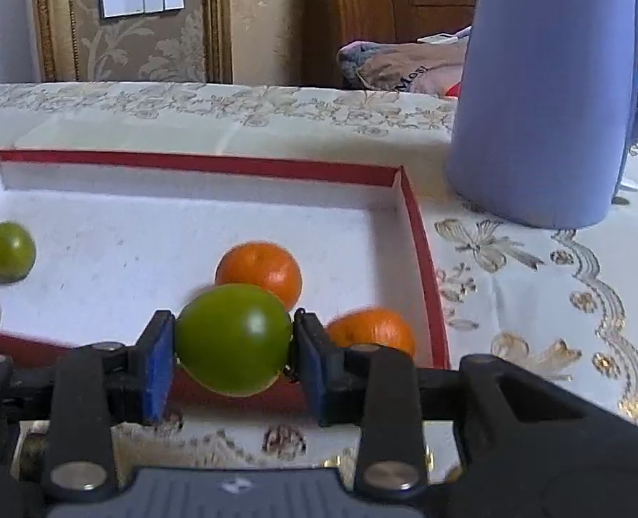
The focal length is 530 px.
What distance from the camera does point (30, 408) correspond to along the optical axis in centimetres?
8.4

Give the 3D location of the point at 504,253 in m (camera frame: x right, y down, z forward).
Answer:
(0.126, -0.001, 0.347)

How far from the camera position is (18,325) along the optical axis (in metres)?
0.26

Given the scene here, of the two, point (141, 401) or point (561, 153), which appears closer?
point (141, 401)

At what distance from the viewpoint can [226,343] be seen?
0.432 ft

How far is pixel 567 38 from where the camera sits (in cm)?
32.2

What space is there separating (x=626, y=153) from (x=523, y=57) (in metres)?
0.13

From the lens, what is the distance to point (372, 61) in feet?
3.62

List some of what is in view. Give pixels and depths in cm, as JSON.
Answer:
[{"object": "green fruit", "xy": [233, 338], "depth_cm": 13.2}]

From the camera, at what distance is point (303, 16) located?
4.054 ft

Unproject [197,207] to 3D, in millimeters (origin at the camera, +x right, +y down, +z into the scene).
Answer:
(-87, -36, 373)

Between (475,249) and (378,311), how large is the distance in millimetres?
146

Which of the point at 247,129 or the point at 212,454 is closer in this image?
the point at 212,454

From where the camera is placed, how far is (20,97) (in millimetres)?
600

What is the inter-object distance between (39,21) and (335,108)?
2.092ft

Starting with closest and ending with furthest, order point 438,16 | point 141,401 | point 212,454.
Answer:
point 141,401, point 212,454, point 438,16

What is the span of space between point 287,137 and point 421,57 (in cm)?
75.1

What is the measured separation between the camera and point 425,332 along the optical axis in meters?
0.26
